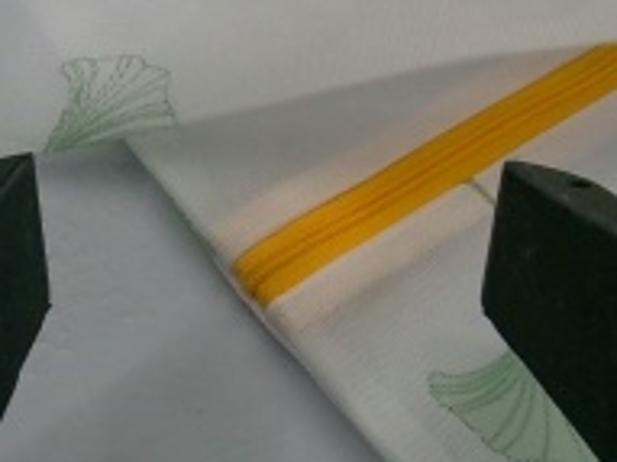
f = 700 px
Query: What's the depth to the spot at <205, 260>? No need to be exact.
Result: 145 millimetres
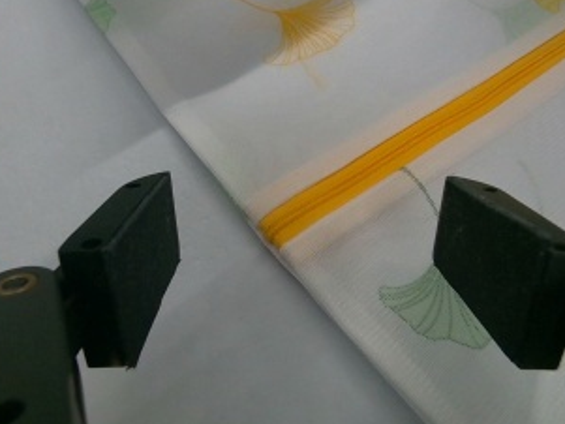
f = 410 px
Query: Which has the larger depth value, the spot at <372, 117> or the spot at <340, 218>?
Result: the spot at <372, 117>
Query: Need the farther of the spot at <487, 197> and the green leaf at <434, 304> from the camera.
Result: the green leaf at <434, 304>
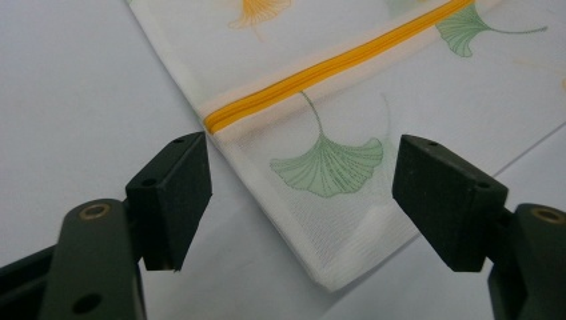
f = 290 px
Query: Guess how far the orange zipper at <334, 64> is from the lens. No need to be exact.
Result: 195 millimetres
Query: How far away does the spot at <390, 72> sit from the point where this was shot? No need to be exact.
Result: 201 millimetres
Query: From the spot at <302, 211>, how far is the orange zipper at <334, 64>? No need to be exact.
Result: 104 millimetres
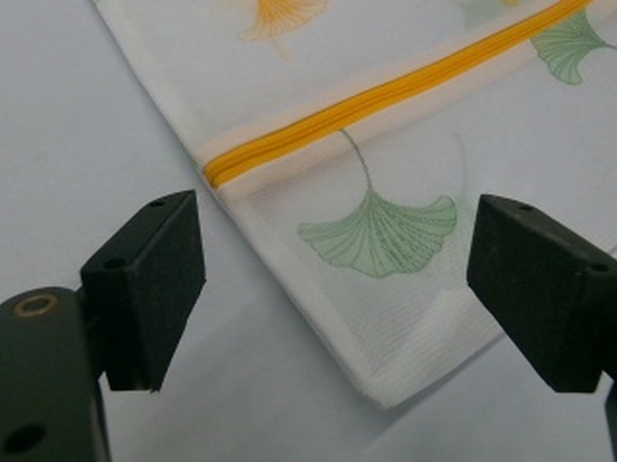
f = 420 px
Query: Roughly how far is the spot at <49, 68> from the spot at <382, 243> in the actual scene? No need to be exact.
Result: 168 millimetres
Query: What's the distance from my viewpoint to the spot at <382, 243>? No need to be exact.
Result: 167 millimetres
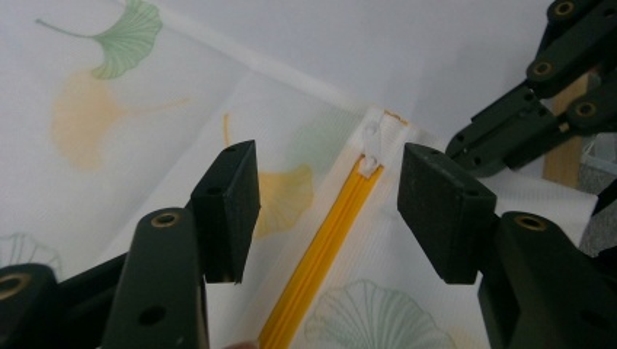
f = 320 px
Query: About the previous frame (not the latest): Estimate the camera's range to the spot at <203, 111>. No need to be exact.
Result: 187 millimetres
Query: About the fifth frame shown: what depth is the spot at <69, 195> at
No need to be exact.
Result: 124 millimetres
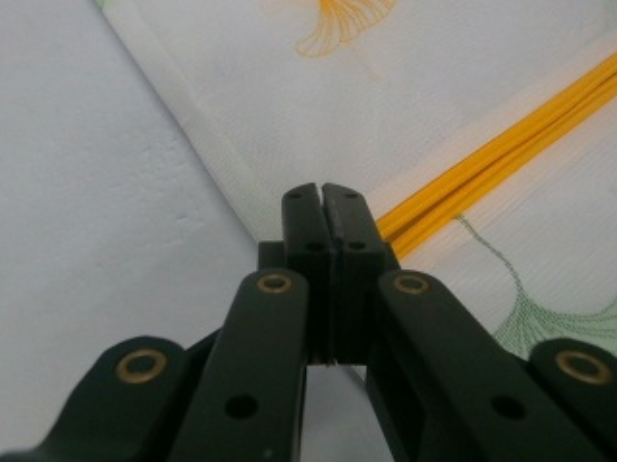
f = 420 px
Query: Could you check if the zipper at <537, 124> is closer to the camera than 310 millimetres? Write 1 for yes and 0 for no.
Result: 1
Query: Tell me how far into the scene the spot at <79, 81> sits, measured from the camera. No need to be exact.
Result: 146 millimetres
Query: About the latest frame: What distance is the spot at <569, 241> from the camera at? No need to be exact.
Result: 137 millimetres
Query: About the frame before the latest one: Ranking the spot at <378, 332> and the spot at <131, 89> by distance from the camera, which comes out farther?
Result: the spot at <131, 89>
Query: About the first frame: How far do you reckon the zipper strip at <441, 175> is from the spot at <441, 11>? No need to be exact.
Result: 48 millimetres
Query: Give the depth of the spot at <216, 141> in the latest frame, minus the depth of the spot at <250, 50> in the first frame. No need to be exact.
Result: -25 millimetres
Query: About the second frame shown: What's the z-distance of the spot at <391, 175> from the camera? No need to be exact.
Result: 153 millimetres
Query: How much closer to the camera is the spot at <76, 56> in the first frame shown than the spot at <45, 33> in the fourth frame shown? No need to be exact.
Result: 29 millimetres
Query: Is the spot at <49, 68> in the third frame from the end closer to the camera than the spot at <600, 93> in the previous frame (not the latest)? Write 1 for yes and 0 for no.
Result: 0
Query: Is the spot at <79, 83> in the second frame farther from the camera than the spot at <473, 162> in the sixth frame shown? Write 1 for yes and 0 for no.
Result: 1
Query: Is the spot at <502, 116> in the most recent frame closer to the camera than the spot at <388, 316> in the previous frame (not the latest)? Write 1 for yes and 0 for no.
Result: 0
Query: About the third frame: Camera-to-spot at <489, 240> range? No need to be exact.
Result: 77 millimetres
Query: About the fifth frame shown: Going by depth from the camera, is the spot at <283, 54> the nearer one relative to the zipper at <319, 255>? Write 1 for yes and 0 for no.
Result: 0
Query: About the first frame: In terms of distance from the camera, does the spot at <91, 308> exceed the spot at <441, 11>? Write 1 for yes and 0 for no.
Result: 0
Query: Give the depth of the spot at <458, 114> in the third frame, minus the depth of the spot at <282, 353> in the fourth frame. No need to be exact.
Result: 42 millimetres
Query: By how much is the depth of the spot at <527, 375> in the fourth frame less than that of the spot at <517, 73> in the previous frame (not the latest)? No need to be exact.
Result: 28 millimetres
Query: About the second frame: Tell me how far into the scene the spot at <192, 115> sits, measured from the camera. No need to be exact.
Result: 167 millimetres
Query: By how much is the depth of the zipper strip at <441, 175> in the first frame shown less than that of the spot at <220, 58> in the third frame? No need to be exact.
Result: 41 millimetres
